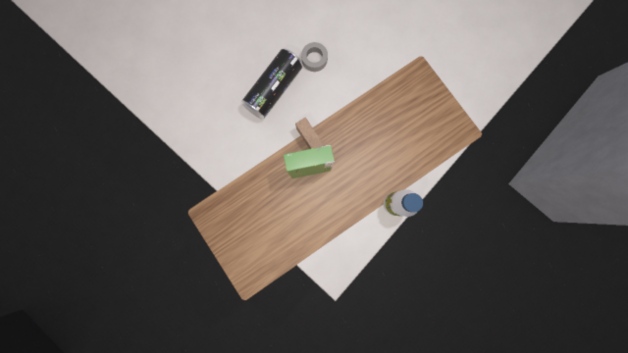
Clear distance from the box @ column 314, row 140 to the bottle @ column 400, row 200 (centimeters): 15.1
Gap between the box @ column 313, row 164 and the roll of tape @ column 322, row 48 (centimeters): 17.9
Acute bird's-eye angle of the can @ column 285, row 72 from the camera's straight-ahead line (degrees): 38
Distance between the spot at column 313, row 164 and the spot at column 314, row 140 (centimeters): 9.1
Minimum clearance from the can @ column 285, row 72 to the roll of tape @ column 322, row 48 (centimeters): 0.7
